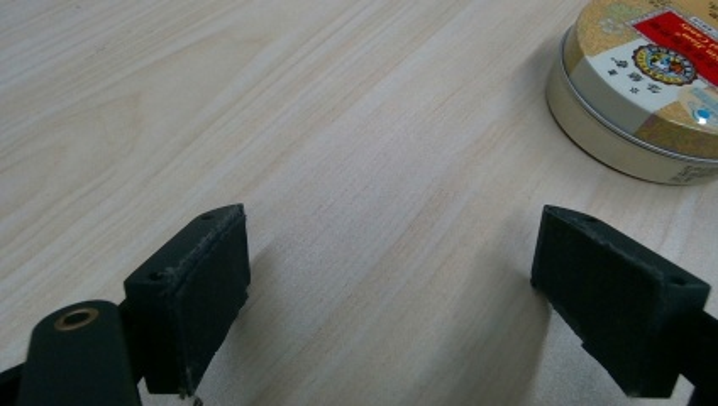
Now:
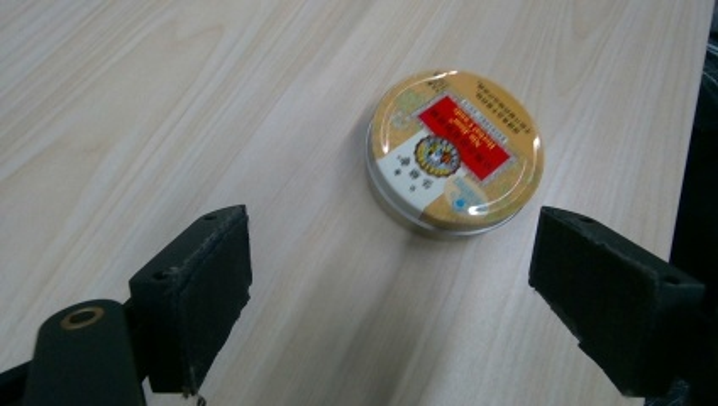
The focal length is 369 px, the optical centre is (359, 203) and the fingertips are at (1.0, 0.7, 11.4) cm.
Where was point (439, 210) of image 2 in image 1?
[674, 116]
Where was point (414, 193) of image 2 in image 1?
[637, 95]
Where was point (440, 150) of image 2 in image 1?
[667, 59]
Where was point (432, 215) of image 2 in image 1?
[666, 119]
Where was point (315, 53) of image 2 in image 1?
out of view
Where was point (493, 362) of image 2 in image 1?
out of view
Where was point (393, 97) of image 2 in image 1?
[600, 6]
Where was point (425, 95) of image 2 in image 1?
[641, 8]
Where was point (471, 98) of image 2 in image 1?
[702, 17]
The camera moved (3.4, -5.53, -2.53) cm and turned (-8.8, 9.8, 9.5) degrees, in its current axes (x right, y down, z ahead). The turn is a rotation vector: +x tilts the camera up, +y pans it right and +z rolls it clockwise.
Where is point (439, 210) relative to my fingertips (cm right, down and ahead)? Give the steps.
Match in image 1: (674, 116)
Lens distortion: small
With the camera's turn undone = (674, 116) rotated by (8.8, -9.8, -9.5) degrees = (571, 24)
Parallax in y = 24 − 210 = -186 px
Pixels from centre = 24 − 203 = -179 px
Depth = (focal length × move down − pixels from centre × move ahead) ÷ parallax = (369 × (-5.53) − (-179) × (-2.53)) ÷ (-186) = (-2040.57 − 452.87) ÷ (-186) = -2493.44 ÷ (-186) = 13.4 cm
Right of the camera = (x − centre x) × depth ÷ focal length = (439 − 359) × 13.4 ÷ 369 = 2.9 cm
Down from the camera = (y − centre y) × depth ÷ focal length = (210 − 203) × 13.4 ÷ 369 = 0.3 cm
From the fingertips = (right, down, depth) − fingertips = (2.9, 0.3, 13.4) − (1.0, 0.7, 11.4) = (1.9, -0.4, 2.0) cm
Between the fingers? no
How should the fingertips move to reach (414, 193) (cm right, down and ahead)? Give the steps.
Match in image 1: (637, 95)
Lens distortion: small
With the camera's turn undone = (637, 95) rotated by (8.8, -9.8, -9.5) degrees = (538, 6)
Parallax in y = 6 − 193 = -187 px
Pixels from centre = 6 − 203 = -197 px
Depth = (focal length × move down − pixels from centre × move ahead) ÷ parallax = (369 × (-5.53) − (-197) × (-2.53)) ÷ (-187) = (-2040.57 − 498.41) ÷ (-187) = -2538.98 ÷ (-187) = 13.6 cm
Right of the camera = (x − centre x) × depth ÷ focal length = (414 − 359) × 13.6 ÷ 369 = 2.0 cm
Down from the camera = (y − centre y) × depth ÷ focal length = (193 − 203) × 13.6 ÷ 369 = -0.4 cm
From the fingertips = (right, down, depth) − fingertips = (2.0, -0.4, 13.6) − (1.0, 0.7, 11.4) = (1.0, -1.1, 2.2) cm
Between the fingers? no
